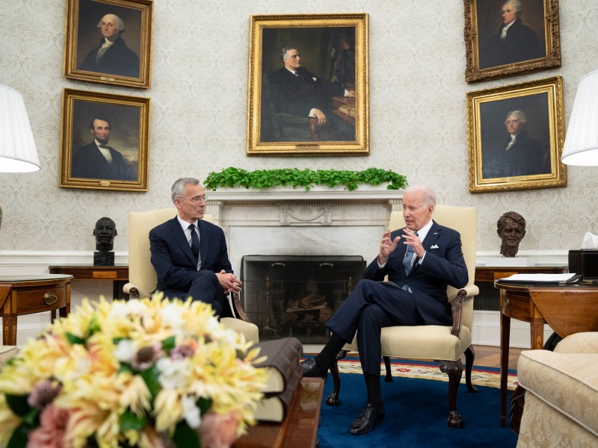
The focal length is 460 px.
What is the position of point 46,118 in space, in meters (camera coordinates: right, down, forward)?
(-2.97, -1.24, 5.50)

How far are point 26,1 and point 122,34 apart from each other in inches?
43.5

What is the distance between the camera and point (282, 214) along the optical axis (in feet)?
17.5

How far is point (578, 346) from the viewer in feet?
6.87

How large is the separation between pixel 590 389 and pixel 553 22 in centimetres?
482

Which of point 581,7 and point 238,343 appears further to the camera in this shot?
point 581,7

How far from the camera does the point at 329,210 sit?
5303 millimetres

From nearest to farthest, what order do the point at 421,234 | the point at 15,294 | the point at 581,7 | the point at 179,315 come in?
the point at 179,315
the point at 15,294
the point at 421,234
the point at 581,7

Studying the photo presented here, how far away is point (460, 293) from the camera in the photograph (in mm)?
2906

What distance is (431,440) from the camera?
2461mm

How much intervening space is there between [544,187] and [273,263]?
3123 mm

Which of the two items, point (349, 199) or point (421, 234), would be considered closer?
point (421, 234)

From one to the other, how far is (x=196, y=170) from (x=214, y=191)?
776 millimetres

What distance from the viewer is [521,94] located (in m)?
5.22

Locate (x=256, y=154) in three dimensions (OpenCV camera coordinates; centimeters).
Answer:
(-52, -87, 577)

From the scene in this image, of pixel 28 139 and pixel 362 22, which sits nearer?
pixel 28 139

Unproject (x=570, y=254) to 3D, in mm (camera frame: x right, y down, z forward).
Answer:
(1819, 208, 3063)

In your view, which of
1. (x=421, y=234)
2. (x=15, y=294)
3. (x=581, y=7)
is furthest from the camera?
(x=581, y=7)

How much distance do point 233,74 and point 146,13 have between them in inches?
50.9

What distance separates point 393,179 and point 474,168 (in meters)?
1.05

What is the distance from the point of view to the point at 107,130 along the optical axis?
18.5 ft

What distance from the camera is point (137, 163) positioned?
5708 millimetres

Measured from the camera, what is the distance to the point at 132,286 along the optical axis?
3.23m
